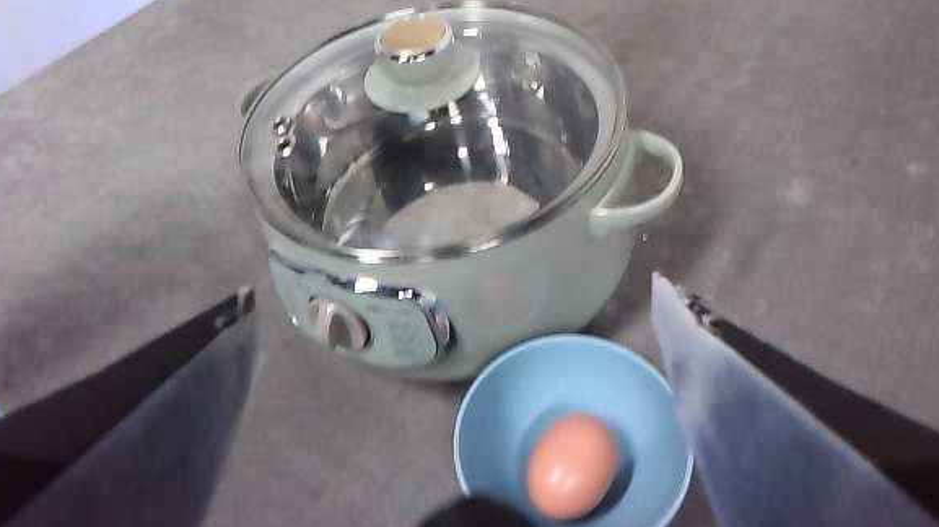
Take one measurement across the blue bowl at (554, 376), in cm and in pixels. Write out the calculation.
Actual size ≈ 11.9 cm
Edges: (485, 368), (668, 521)
Apparent size = √((668 − 485)² + (521 − 368)²) = 239 px
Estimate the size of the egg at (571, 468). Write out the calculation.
Actual size ≈ 5.7 cm
Edges: (547, 516), (597, 417)
Apparent size = √((597 − 547)² + (516 − 417)²) = 111 px
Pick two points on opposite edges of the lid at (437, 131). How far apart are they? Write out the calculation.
Actual size ≈ 23.4 cm
Edges: (240, 157), (623, 108)
Apparent size = √((623 − 240)² + (157 − 108)²) = 386 px
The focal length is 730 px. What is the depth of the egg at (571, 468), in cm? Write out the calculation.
Depth = focal length × actual size / apparent size = 730 × 5.7 / 111 = 37.5 cm
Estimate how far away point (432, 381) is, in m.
0.473
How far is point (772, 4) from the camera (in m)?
0.714
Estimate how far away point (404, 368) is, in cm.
43.9
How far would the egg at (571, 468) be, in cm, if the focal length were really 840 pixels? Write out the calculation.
Depth = focal length × actual size / apparent size = 840 × 5.7 / 111 = 43.1 cm
